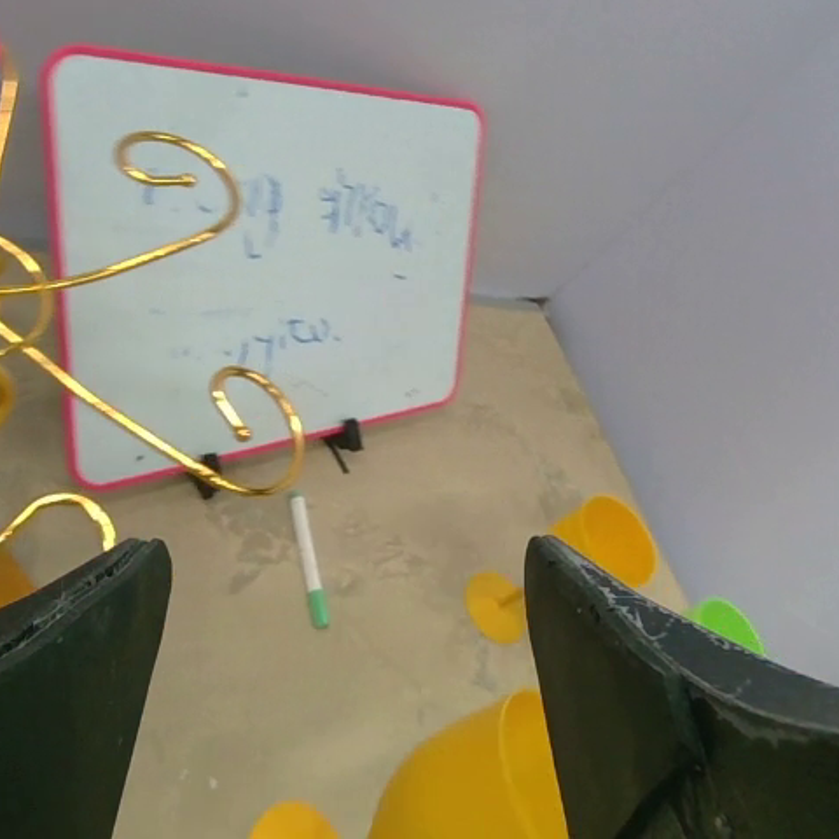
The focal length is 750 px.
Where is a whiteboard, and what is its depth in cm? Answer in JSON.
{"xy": [318, 298], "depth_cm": 64.4}
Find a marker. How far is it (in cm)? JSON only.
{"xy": [298, 499], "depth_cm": 67.3}
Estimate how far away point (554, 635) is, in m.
0.122
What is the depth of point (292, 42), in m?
0.596
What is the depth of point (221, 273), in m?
0.572
